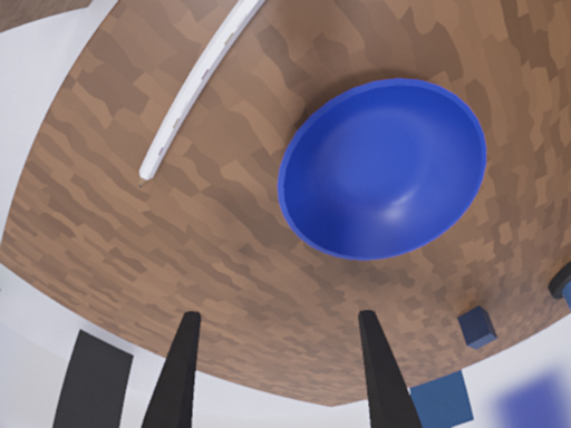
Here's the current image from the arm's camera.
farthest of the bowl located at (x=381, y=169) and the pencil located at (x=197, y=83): the bowl
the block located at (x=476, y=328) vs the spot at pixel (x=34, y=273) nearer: the spot at pixel (x=34, y=273)
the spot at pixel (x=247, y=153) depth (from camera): 16.7 cm
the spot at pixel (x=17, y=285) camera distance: 166.9 cm
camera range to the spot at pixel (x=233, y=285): 25.6 cm
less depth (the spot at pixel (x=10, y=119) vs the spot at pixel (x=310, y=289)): the spot at pixel (x=310, y=289)
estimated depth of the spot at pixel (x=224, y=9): 11.2 cm
